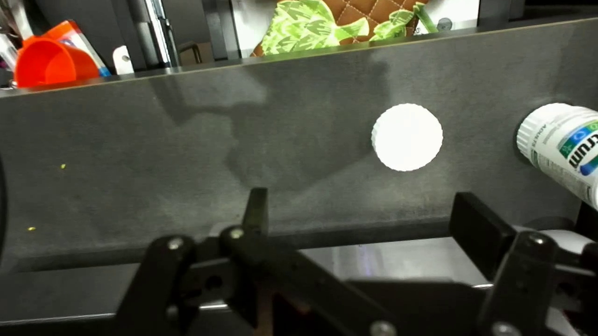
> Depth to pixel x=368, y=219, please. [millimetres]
~314 millimetres.
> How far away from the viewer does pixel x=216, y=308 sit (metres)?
~0.258 metres.
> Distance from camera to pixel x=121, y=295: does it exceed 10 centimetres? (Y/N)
Y.
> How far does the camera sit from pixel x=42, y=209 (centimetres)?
~31.3 centimetres.
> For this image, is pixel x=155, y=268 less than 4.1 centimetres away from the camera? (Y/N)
N.
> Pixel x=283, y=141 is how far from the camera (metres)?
~0.282 metres.
